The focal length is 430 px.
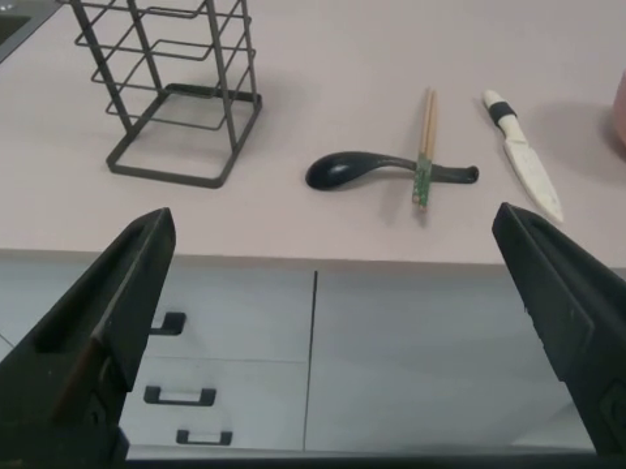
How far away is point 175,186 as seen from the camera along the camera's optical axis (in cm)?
39.5

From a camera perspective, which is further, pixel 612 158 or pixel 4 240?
pixel 612 158

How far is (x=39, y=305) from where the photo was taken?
1.428 feet

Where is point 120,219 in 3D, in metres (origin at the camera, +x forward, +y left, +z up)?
(0.364, 0.167, 0.013)

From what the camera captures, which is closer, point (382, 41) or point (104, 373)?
point (104, 373)

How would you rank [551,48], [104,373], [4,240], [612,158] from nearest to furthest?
[104,373] → [4,240] → [612,158] → [551,48]

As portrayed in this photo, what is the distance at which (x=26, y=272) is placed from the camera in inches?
15.19

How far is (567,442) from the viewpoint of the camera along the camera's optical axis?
35.98 inches

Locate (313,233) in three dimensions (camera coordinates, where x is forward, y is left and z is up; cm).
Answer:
(36.4, 0.0, 0.0)

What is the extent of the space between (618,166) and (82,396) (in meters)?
0.548

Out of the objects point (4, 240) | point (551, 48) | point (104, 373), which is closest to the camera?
point (104, 373)

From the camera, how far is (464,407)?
698 mm

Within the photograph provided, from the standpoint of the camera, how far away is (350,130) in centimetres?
47.0

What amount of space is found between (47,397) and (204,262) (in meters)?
0.288

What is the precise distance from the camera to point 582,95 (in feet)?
1.861

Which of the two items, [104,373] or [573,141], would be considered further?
[573,141]

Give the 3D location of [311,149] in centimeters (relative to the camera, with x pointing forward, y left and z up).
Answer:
(44.3, 0.3, 8.8)

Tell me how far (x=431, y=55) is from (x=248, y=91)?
0.283m

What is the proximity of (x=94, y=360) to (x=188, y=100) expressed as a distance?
460 mm

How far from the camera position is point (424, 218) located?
386 mm

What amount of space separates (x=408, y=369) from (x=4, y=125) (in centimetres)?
55.8

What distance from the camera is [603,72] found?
0.624 metres

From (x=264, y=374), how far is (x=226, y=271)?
0.252 meters
